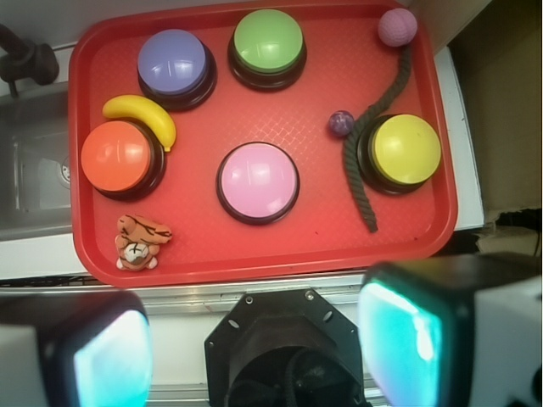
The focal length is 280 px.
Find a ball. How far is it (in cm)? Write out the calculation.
Position in the image: (341, 125)
Opposite edges: (331, 132), (351, 113)
Size in pixels = sqrt((351 - 331)^2 + (132 - 113)^2) = 28 px
Actual size ≈ 2.7 cm
Depth = focal length * actual size / size in pixels = 280 * 2.7 / 28 = 27.0 cm
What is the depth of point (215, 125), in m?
0.305
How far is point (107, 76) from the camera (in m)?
0.307
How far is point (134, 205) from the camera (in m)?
0.297
